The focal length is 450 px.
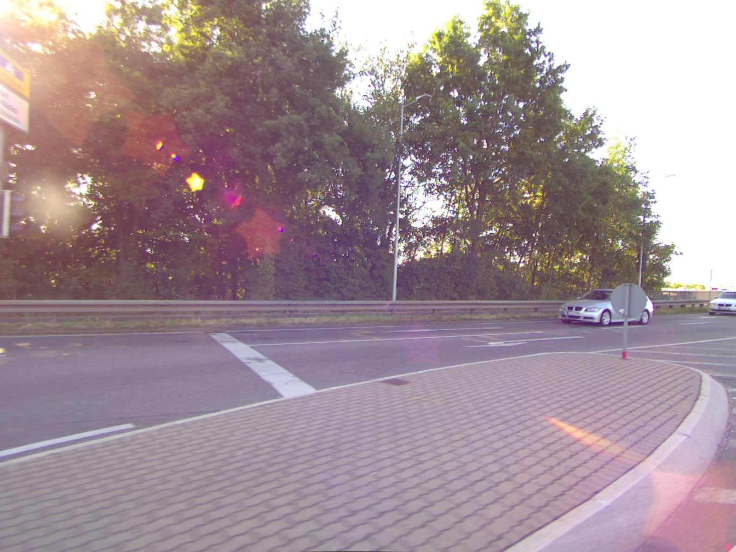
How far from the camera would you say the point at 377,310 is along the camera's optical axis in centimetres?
1662

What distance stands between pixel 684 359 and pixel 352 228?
495 inches

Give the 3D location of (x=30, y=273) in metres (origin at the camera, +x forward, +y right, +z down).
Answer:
(15.18, -11.59, -0.08)

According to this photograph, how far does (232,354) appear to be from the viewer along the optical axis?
8.19m

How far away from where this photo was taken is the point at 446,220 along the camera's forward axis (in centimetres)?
2769

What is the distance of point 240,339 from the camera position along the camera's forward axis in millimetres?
9976

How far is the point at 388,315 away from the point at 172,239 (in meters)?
9.01

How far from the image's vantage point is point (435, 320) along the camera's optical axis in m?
16.4

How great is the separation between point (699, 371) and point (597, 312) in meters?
11.5

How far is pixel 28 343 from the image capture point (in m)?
8.76

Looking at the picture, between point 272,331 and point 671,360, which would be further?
point 272,331

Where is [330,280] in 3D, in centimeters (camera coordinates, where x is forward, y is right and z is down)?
(1944, -160, 18)

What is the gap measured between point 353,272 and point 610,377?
46.3 ft

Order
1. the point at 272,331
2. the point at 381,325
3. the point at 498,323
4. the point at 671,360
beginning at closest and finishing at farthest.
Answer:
the point at 671,360 → the point at 272,331 → the point at 381,325 → the point at 498,323

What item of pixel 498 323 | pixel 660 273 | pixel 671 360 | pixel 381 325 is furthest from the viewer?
pixel 660 273

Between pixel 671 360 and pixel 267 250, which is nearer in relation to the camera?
pixel 671 360

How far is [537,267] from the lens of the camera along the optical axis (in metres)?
32.9

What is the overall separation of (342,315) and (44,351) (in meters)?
8.84

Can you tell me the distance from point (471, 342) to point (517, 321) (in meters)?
6.81

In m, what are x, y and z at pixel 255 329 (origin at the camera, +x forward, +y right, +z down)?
(12.06, -3.03, 1.39)

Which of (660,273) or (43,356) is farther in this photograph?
(660,273)

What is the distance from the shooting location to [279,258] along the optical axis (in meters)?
18.3

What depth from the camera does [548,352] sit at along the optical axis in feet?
27.8
